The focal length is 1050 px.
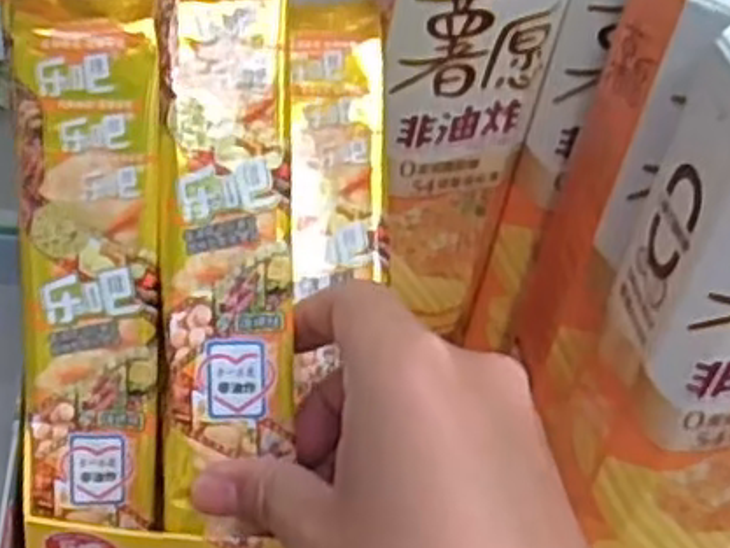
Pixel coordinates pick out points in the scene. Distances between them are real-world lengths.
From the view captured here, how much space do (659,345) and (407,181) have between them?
134 mm

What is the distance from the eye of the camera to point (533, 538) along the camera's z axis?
0.247 meters

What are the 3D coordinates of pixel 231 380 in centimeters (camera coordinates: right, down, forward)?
(-4.1, 3.3, 31.7)

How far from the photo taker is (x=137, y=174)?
0.306 m

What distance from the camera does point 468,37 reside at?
0.383 meters

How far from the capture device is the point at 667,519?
1.172 feet

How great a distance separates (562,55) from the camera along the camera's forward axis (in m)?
0.403

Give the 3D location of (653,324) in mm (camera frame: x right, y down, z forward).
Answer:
(83, 15, 325)

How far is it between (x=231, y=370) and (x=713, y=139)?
0.149m

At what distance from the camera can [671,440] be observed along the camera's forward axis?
0.335 metres

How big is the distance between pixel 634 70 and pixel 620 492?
0.136 meters

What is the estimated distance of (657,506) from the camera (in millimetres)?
354

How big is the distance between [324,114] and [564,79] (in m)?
0.093

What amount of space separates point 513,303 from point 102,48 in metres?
0.230

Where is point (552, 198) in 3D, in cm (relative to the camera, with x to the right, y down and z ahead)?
(7.1, -2.9, 42.9)

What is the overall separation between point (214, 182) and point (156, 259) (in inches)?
1.14

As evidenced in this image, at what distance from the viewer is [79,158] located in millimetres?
299

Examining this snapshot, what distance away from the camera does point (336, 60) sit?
0.381m
